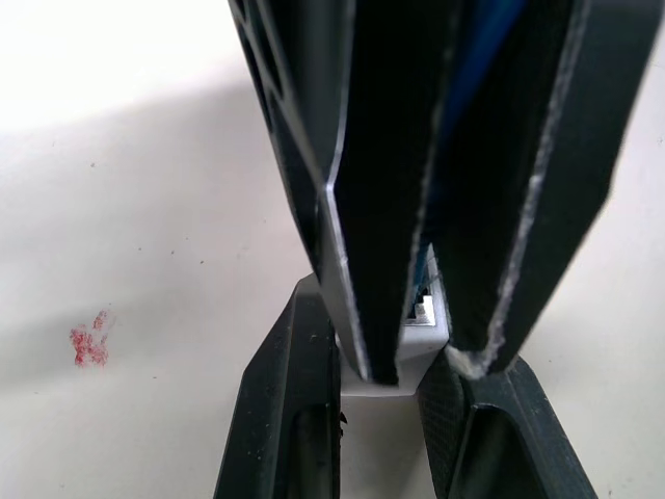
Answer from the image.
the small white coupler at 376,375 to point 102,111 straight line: 12.5 cm
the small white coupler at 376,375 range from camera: 5.6 cm
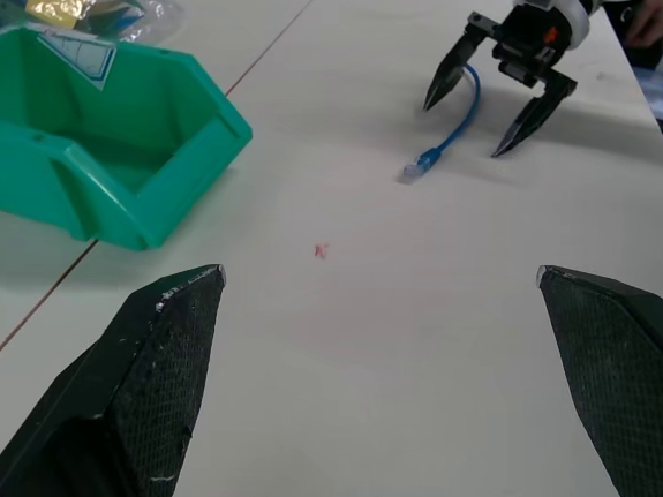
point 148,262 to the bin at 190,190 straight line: 4.8 cm
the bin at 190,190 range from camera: 26.7 cm
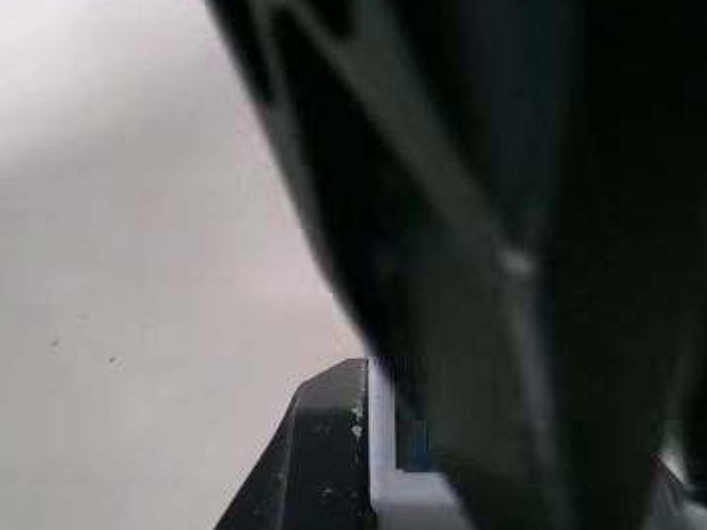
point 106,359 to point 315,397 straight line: 4.5 cm
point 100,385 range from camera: 11.1 cm
